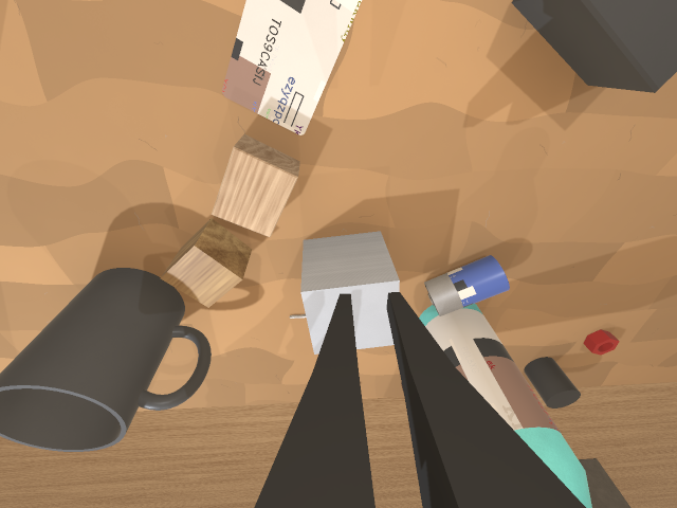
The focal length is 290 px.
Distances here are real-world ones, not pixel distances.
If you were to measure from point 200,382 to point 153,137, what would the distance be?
17.6 cm

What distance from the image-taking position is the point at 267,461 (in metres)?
2.006

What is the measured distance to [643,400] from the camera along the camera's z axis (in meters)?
1.905

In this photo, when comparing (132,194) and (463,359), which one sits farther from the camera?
(463,359)

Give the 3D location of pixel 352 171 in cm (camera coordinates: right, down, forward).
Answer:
(1.0, -5.9, 21.1)

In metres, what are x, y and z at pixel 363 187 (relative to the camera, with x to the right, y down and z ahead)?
(0.018, -0.049, 0.218)

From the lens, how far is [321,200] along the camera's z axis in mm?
221

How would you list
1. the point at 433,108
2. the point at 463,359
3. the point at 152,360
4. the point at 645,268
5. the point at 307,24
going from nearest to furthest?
the point at 307,24 < the point at 433,108 < the point at 152,360 < the point at 463,359 < the point at 645,268

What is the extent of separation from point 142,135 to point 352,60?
0.140m

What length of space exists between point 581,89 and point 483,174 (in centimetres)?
7.4

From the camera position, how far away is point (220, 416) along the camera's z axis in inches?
64.67

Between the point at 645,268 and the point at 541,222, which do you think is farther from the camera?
the point at 645,268

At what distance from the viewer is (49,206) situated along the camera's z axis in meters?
0.209

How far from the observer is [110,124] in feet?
0.598

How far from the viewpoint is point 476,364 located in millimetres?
229

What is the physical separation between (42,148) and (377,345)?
0.260 metres

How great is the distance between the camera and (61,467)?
183.7 cm
